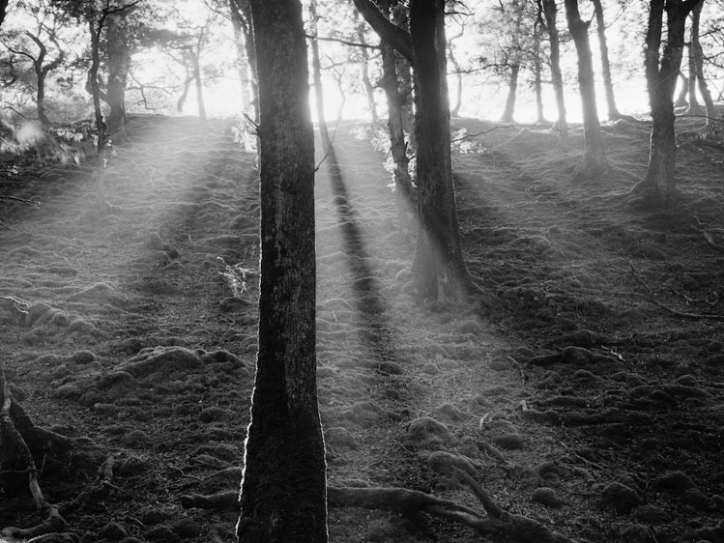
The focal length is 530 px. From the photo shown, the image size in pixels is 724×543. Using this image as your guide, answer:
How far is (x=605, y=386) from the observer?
8801 millimetres

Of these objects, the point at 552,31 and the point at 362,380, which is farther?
the point at 552,31

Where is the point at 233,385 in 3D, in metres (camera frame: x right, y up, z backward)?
(-2.25, -2.01, -9.29)

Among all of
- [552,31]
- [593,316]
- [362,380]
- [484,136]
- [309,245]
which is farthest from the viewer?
[484,136]

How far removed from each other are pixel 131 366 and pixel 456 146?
491 inches

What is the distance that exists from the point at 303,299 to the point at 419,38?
8687mm

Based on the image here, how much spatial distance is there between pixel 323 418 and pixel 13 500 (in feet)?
13.3

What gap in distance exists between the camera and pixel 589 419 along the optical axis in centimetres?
791

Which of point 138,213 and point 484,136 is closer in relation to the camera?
point 138,213

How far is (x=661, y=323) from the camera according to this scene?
1092 centimetres

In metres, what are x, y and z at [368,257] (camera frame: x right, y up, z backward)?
(0.21, 0.43, -16.36)

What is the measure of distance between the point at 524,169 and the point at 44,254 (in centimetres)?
1954

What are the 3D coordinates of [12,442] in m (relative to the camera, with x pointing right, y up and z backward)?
(-4.18, -2.04, -6.34)

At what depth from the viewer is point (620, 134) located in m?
26.8

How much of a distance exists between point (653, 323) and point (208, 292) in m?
10.8

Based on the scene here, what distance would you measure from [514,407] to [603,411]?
1.32m

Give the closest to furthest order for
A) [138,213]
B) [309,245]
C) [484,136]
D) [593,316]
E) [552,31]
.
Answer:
[309,245] < [593,316] < [138,213] < [552,31] < [484,136]

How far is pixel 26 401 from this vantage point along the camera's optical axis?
8.43m

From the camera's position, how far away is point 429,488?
664 cm

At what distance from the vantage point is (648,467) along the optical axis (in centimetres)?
673

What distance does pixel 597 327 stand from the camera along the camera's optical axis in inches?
437

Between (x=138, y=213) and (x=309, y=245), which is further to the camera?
(x=138, y=213)

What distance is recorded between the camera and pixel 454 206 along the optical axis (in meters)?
12.5
